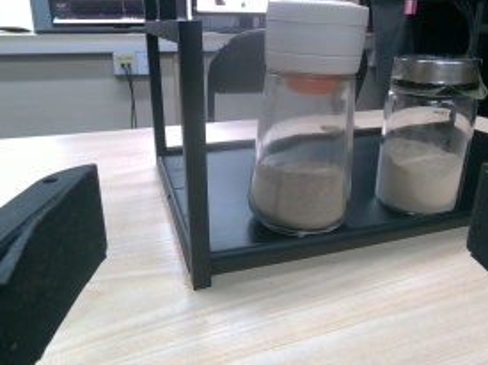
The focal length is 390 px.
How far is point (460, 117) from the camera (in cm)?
30.3
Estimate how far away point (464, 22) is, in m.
1.58
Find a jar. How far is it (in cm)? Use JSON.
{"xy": [437, 89], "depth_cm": 29.5}
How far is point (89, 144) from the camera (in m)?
0.56
